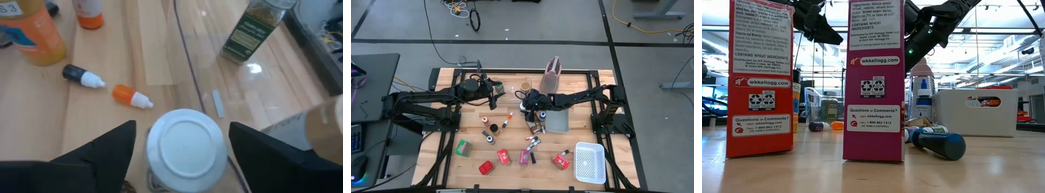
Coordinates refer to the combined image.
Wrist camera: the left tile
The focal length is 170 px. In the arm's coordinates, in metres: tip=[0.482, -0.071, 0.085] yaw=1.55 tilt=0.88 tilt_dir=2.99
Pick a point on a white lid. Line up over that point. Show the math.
White lid: at (185, 140)
Spot straight below the gripper: (186, 126)
Gap right in the image ≈ -0.004 m
Gap up in the image ≈ -0.011 m
Image right, in the arm's axes = (cos(yaw), sin(yaw)) = (cos(1.55), sin(1.55)) = (0.021, 1.000)
Image up, in the arm's axes = (-sin(yaw), cos(yaw)) = (-1.000, 0.021)
Move = gap right * image right + gap up * image up = -0.004 * (0.021, 1.000) + (-0.011) * (-1.000, 0.021) = (0.011, -0.004) m
Goal = tip + move = (0.482, -0.071) + (0.011, -0.004) = (0.493, -0.075) m
Distance to move = sqrt(0.011^2 + (-0.004)^2) = 0.012 m
Lined up before the move (within 0.02 m)? 0.012 < 0.02, so yes
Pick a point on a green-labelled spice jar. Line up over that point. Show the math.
Green-labelled spice jar: at (252, 29)
Spot straight below the gripper: (186, 126)
Gap right in the image ≈ 0.097 m
Gap up in the image ≈ 0.144 m
Image right, in the arm's axes = (cos(yaw), sin(yaw)) = (cos(1.55), sin(1.55)) = (0.021, 1.000)
Image up, in the arm's axes = (-sin(yaw), cos(yaw)) = (-1.000, 0.021)
Move = gap right * image right + gap up * image up = 0.097 * (0.021, 1.000) + 0.144 * (-1.000, 0.021) = (-0.142, 0.100) m
Goal = tip + move = (0.482, -0.071) + (-0.142, 0.100) = (0.340, 0.029) m
Distance to move = sqrt((-0.142)^2 + 0.100^2) = 0.174 m
Lined up before the move (within 0.02 m)? 0.174 >= 0.02, so no
